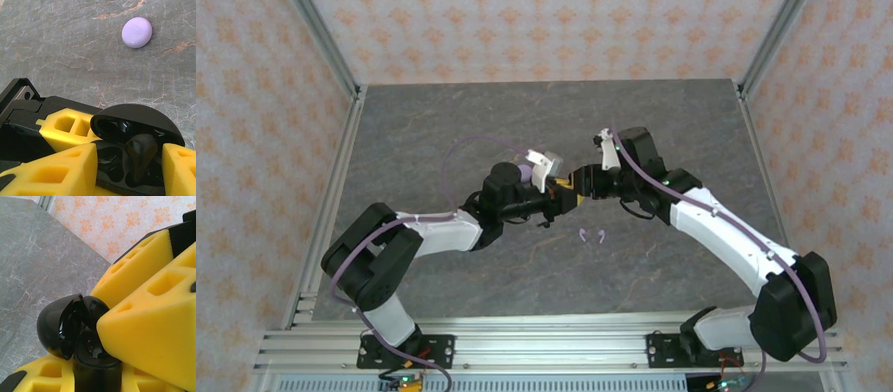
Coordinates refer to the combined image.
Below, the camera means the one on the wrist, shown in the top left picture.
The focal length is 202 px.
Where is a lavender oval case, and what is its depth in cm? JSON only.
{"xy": [136, 32], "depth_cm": 30.5}
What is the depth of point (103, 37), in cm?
36.1
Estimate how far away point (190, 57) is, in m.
0.277
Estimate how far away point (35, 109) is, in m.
0.118
